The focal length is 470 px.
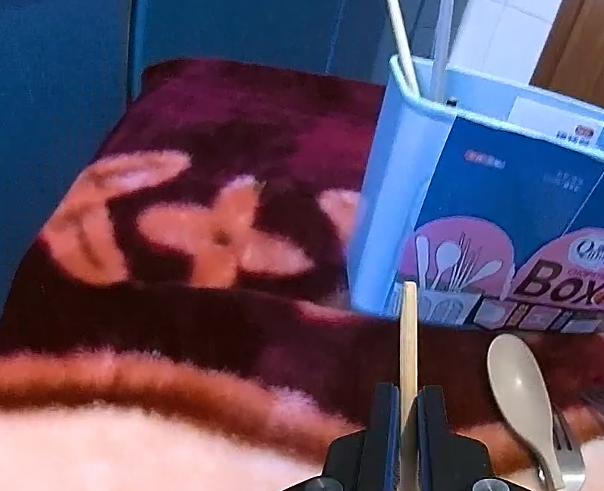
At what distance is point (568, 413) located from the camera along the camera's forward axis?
7.39 inches

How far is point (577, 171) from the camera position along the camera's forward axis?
15.8 cm

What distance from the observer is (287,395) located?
0.184 m

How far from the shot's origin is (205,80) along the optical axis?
1.394 feet

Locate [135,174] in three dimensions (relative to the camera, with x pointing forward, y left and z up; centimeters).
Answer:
(29.2, 11.1, 4.6)

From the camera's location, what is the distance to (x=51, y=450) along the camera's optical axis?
0.502 feet

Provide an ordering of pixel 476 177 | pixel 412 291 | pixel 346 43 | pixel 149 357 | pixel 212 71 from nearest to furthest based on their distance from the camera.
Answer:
1. pixel 412 291
2. pixel 476 177
3. pixel 149 357
4. pixel 212 71
5. pixel 346 43

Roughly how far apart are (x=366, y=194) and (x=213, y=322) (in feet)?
0.319

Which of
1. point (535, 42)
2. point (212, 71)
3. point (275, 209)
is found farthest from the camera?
point (535, 42)

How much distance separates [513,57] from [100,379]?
1.556m

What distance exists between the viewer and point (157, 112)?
0.363m

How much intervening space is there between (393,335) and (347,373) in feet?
0.116

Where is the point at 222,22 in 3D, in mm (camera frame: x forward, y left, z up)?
(618, 128, 317)

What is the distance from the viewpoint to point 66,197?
27.0 centimetres

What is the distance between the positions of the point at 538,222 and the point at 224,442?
0.155 meters

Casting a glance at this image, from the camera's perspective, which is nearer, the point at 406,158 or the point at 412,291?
the point at 412,291

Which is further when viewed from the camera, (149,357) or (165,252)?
(165,252)

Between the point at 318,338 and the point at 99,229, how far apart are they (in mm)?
147

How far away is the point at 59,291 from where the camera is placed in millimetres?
217

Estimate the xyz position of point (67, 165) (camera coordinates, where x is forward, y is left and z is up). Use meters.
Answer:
(0.522, 0.294, 0.100)

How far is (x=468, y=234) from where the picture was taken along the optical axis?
188 mm

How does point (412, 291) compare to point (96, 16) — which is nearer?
point (412, 291)

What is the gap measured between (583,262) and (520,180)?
63mm
